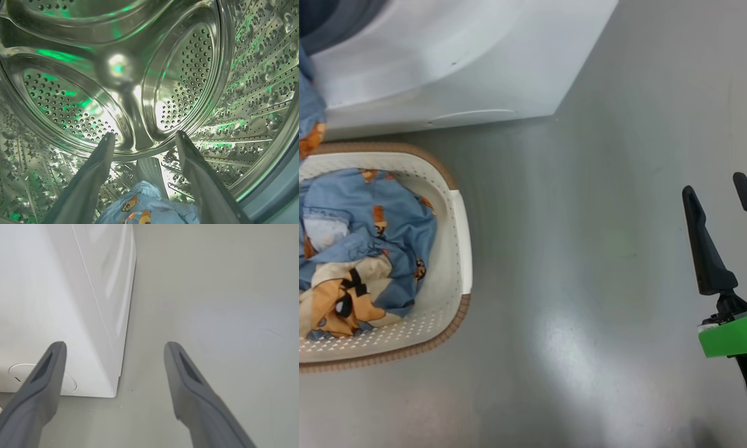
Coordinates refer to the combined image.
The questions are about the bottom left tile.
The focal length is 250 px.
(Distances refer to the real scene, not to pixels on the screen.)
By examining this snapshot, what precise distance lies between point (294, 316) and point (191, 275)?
0.22 metres

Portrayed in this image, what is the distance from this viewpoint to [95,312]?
11.69 inches

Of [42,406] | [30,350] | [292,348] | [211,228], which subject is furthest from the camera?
[211,228]

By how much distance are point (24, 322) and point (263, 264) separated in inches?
21.76

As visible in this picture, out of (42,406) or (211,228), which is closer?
(42,406)

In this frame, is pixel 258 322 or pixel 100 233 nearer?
pixel 100 233

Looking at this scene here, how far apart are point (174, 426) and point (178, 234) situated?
52.9 centimetres

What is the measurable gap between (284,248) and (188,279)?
248 mm

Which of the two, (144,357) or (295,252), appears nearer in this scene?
(144,357)

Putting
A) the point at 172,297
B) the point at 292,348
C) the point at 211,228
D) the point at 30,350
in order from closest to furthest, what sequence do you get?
the point at 30,350, the point at 292,348, the point at 172,297, the point at 211,228

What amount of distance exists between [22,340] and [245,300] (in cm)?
44.5

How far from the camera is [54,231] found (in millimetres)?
183

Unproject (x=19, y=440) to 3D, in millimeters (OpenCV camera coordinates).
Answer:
(-33, 27, 61)

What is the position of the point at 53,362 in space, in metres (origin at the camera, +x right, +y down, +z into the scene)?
(-0.033, 0.009, 0.083)

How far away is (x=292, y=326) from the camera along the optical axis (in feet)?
1.64

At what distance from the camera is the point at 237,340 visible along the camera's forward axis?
1.609ft

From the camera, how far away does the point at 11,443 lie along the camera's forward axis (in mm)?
59

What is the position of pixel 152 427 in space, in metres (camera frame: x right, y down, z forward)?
(0.003, 0.142, 0.408)

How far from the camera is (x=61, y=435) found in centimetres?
40.8

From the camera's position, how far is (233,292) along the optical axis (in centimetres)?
55.9

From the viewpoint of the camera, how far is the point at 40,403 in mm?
72

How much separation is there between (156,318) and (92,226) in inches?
11.32

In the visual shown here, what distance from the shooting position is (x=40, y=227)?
0.17 m
